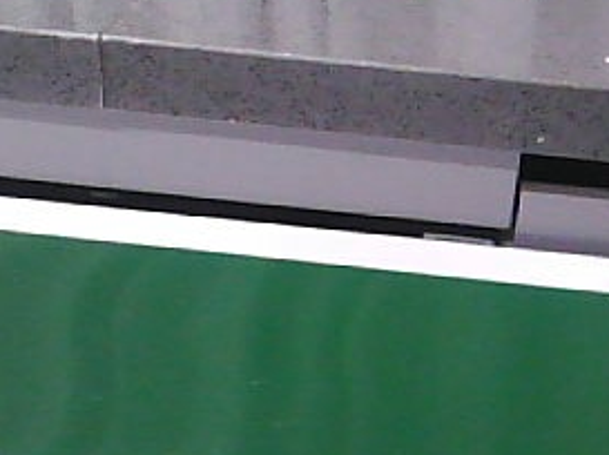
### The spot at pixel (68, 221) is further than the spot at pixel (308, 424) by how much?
Roughly 27.5 cm

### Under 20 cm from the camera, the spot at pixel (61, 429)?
No

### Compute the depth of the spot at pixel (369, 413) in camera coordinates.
Roughly 32.4 cm

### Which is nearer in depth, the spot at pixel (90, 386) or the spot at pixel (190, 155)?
The spot at pixel (90, 386)

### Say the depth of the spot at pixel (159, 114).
Roughly 59.4 cm

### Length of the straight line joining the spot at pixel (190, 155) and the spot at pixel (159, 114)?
Roughly 2.8 cm

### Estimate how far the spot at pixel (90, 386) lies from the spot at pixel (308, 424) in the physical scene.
Roughly 6.8 cm

